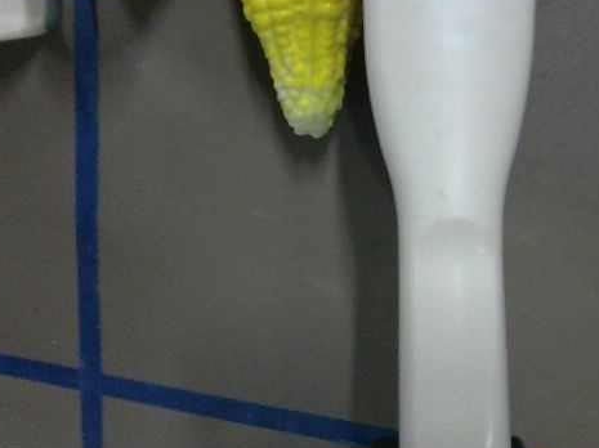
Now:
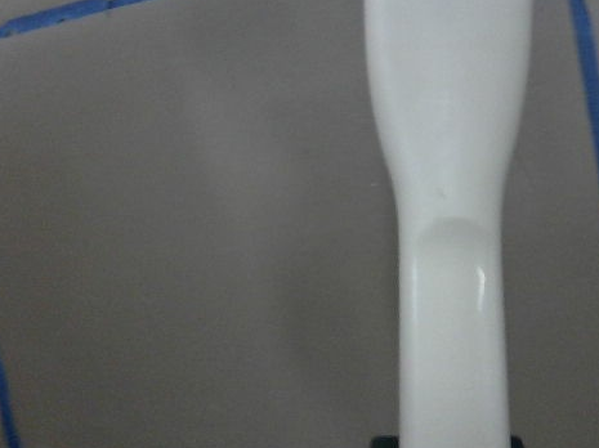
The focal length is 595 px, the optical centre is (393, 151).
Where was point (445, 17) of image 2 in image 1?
moved
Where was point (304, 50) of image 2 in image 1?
out of view
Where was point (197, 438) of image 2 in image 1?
hidden
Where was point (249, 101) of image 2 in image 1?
out of view
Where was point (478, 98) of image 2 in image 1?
moved
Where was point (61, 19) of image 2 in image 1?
out of view
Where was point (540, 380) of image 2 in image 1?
out of view
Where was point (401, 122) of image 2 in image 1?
moved
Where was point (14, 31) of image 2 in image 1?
out of view
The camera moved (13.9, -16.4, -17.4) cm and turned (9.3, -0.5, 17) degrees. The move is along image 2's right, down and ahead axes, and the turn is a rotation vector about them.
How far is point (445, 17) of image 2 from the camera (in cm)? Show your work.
In image 1: it moved, so can't triangulate
Depth ≈ 13.5 cm
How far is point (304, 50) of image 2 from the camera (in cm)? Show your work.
In image 1: out of view, so can't triangulate
Depth ≈ 34.6 cm
